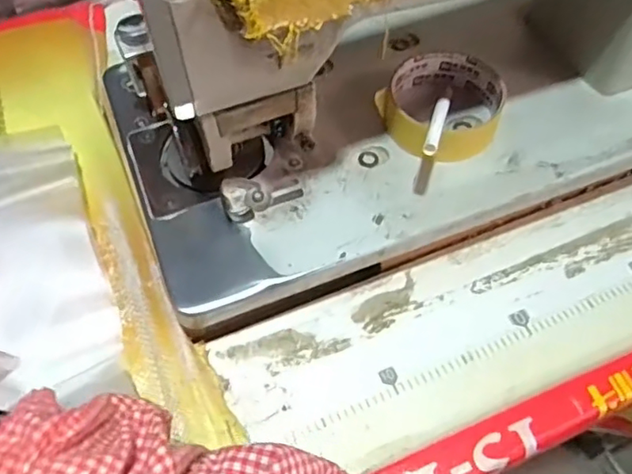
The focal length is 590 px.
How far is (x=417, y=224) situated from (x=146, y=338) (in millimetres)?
186

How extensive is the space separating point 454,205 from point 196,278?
17.5 cm

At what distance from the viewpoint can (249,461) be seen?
0.21m

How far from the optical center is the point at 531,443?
0.36 metres

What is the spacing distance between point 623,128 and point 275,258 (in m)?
0.27

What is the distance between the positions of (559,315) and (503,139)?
0.13 meters

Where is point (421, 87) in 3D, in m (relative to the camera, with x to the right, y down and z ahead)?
(0.081, -0.114, 0.450)

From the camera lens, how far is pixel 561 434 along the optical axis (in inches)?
14.11

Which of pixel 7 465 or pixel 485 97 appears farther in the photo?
pixel 485 97

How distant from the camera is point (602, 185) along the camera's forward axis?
46.9 cm

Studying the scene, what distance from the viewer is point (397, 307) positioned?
1.349 feet

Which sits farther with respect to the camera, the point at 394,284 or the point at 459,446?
the point at 394,284

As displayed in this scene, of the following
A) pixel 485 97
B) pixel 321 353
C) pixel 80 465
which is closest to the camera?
pixel 80 465

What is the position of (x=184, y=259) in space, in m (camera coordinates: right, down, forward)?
(-0.084, 0.014, 0.377)

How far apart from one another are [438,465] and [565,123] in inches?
10.00

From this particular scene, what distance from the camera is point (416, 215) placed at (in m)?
0.39

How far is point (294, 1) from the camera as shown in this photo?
0.874 ft

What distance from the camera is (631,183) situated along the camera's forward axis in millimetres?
469

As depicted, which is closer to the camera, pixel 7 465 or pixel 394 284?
pixel 7 465

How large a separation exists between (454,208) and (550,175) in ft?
0.24

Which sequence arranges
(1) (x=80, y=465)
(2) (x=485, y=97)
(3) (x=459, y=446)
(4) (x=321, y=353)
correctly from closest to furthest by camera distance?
1. (1) (x=80, y=465)
2. (3) (x=459, y=446)
3. (4) (x=321, y=353)
4. (2) (x=485, y=97)

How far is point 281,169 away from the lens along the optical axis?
410mm

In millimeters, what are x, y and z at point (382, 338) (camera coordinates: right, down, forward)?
(45, 68, 399)
